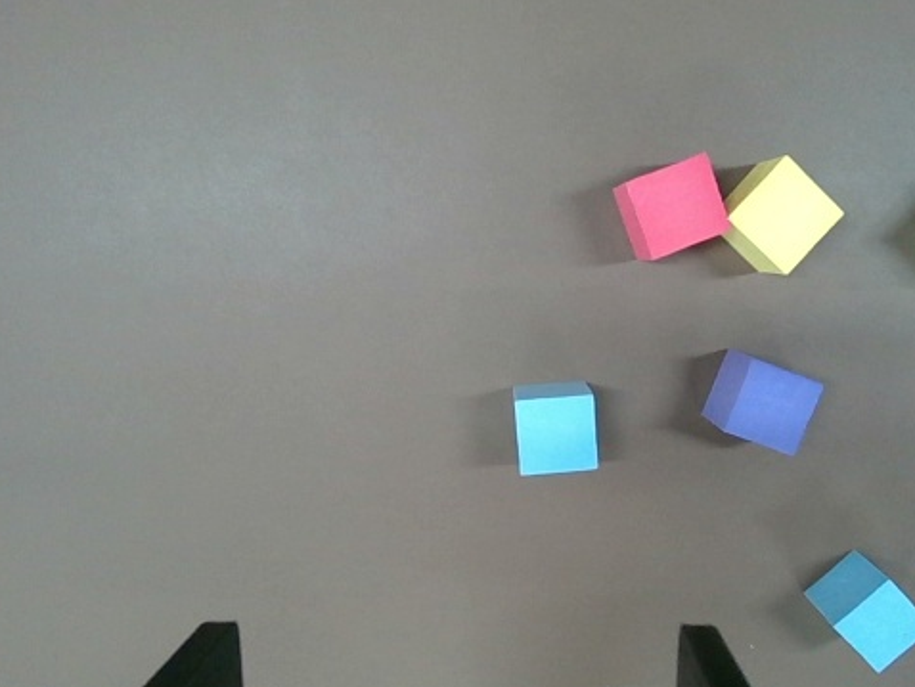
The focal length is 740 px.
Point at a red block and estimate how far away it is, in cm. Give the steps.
Pixel: (672, 207)
Endpoints: (658, 169), (687, 246)
Size in pixels = sqrt((687 - 658)**2 + (246 - 169)**2) = 82 px
Physical size ~ 5.9 cm
Depth = focal length * physical size / size in pixels = 740 * 5.9 / 82 = 53.2 cm
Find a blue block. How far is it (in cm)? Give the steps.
Pixel: (557, 412)
Endpoints: (517, 431), (596, 425)
Size in pixels = sqrt((596 - 517)**2 + (431 - 425)**2) = 79 px
Physical size ~ 6.0 cm
Depth = focal length * physical size / size in pixels = 740 * 6.0 / 79 = 56.2 cm
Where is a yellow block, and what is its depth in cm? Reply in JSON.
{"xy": [781, 211], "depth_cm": 53.9}
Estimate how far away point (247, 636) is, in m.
0.654
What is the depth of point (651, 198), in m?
0.536
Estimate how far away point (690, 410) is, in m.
0.625
